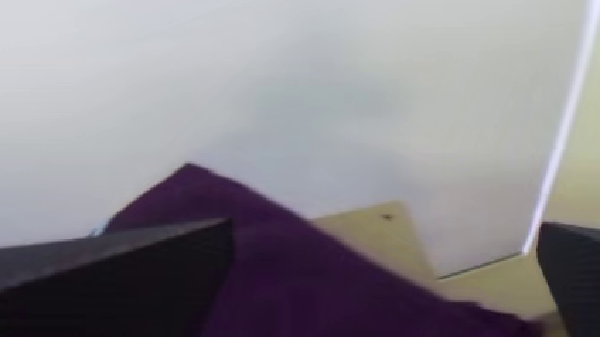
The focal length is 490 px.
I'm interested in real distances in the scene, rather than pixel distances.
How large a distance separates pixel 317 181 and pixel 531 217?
16.25 inches

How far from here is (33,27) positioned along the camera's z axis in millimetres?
441

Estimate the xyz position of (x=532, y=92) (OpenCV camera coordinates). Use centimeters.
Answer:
(31.2, -9.9, 59.6)

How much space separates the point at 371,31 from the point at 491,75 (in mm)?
178

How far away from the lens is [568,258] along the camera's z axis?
85 millimetres

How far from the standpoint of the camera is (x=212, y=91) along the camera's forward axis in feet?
1.722

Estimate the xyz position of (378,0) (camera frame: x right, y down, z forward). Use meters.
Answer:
(0.079, -0.175, 0.482)

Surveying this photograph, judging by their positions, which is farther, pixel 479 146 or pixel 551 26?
pixel 479 146

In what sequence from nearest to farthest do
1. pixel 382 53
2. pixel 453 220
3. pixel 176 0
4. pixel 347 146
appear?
pixel 176 0 → pixel 382 53 → pixel 347 146 → pixel 453 220

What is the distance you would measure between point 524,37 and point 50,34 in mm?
550

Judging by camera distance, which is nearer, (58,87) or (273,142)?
(58,87)

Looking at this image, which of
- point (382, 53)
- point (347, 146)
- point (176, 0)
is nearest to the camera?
point (176, 0)

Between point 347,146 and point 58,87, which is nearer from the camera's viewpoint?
point 58,87

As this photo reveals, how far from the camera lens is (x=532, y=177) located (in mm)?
714

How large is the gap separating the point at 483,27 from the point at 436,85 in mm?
91

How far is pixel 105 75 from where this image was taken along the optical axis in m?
0.492

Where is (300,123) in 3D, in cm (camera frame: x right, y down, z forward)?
(0.1, -5.2, 57.3)

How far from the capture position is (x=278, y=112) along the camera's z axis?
1.824 feet

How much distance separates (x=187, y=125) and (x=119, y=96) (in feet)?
0.281

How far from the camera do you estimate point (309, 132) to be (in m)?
0.582

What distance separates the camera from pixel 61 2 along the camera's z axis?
430 millimetres

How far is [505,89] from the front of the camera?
58.6cm

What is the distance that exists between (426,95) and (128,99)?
0.352 meters
